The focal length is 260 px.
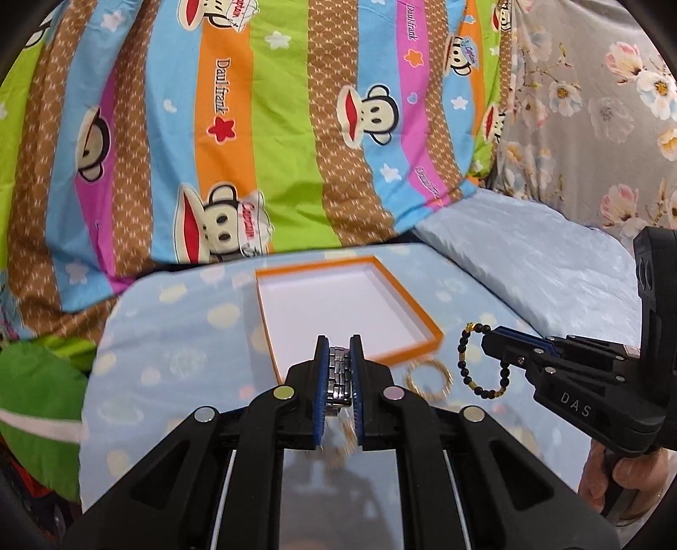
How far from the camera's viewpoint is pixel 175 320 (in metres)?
0.317

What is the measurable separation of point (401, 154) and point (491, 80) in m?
0.645

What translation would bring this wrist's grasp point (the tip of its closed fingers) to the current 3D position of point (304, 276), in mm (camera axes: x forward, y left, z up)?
(291, 54, 32)

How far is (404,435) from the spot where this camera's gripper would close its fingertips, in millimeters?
79

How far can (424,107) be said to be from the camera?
2.243 feet

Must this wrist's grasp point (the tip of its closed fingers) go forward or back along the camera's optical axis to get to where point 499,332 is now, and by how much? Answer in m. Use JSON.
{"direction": "forward", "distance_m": 0.026}

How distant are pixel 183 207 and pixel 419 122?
70.2cm

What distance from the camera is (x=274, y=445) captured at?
0.050m

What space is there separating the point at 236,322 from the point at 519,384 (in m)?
0.397

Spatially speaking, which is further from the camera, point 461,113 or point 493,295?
point 461,113

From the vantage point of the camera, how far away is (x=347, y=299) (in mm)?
395

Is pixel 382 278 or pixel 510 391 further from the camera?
pixel 382 278

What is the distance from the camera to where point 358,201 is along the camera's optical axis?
604 millimetres

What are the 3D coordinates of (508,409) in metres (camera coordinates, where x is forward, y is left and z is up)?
(0.234, -0.206, -0.164)

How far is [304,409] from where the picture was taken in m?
0.068

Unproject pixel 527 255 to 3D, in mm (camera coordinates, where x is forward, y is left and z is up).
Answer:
(514, -462, 47)

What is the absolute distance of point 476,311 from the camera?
1.282ft

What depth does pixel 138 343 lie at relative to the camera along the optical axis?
27.0 cm

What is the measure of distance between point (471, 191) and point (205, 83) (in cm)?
89.0

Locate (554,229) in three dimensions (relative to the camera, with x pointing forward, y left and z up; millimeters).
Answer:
(697, -784, 165)

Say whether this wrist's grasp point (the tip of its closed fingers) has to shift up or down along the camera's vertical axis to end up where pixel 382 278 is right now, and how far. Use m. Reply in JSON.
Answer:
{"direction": "up", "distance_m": 0.029}

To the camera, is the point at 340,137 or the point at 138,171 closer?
the point at 138,171

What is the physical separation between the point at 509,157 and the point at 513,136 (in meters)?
0.108

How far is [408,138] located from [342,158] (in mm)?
248

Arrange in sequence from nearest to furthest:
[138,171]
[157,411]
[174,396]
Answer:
[157,411], [174,396], [138,171]

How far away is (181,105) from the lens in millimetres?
384

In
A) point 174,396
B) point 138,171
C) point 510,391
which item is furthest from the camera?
point 138,171
